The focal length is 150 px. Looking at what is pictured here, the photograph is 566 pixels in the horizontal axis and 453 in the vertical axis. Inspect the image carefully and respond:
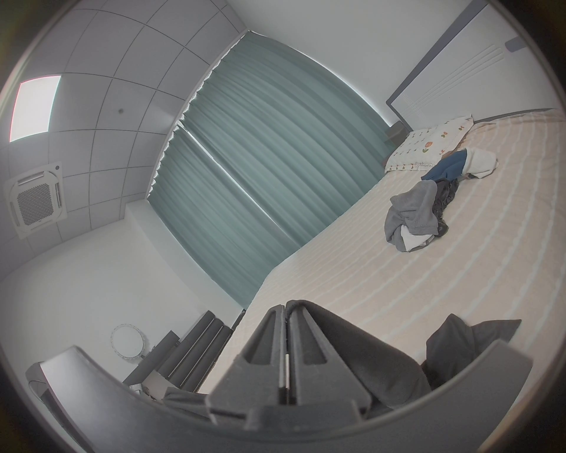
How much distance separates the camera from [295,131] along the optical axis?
1486mm

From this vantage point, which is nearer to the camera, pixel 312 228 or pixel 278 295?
pixel 278 295

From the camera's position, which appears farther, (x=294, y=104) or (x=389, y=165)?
(x=294, y=104)

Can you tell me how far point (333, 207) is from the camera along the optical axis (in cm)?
165.5

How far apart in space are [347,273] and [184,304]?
262.9cm

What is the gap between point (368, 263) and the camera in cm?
53.0

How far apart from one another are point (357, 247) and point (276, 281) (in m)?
0.76

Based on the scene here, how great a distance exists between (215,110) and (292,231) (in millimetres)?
1877

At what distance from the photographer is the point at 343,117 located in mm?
1326

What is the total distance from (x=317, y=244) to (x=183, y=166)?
2.18m

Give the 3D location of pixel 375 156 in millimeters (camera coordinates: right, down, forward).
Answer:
(984, -736, 1380)

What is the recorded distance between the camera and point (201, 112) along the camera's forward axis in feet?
5.36

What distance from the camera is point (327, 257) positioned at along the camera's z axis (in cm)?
86.6

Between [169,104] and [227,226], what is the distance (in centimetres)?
193.1

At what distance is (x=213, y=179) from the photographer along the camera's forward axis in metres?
1.90

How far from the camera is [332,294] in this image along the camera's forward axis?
55.5 cm

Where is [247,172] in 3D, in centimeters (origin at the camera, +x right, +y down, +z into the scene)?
(-42.7, -64.4, 176.3)

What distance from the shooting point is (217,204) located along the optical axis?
2.00m

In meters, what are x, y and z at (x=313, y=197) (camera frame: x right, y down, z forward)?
(0.350, -0.320, 1.673)

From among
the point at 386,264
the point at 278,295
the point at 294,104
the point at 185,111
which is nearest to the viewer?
the point at 386,264

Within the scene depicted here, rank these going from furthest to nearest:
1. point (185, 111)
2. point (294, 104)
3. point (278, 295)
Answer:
point (185, 111)
point (294, 104)
point (278, 295)

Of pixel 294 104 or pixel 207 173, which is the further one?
pixel 207 173

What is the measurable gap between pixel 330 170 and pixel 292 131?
0.59 m
